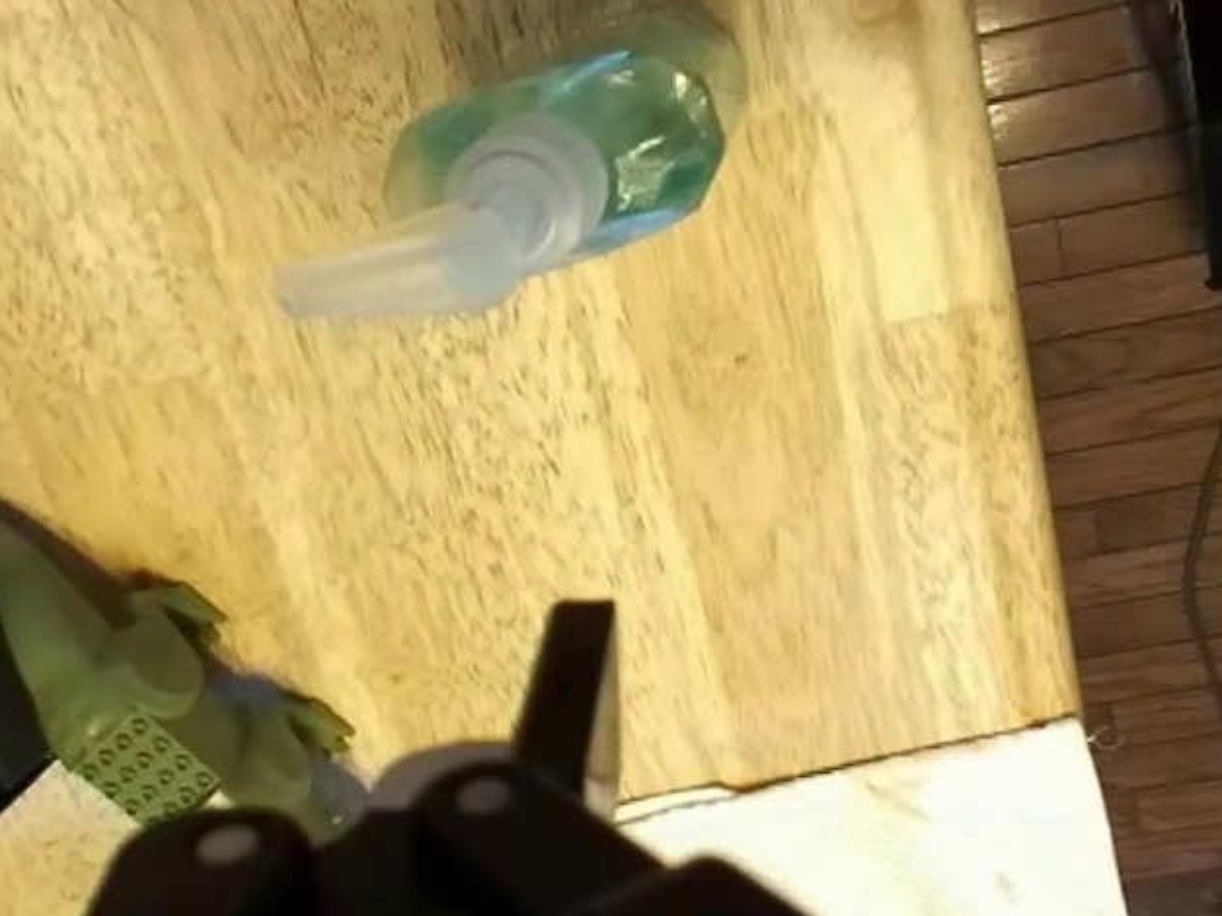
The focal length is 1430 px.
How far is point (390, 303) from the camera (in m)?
0.231
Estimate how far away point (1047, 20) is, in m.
1.243
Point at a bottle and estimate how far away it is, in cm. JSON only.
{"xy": [560, 160], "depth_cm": 26.3}
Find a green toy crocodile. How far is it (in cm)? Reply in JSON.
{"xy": [170, 741], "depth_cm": 41.4}
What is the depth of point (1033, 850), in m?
0.469
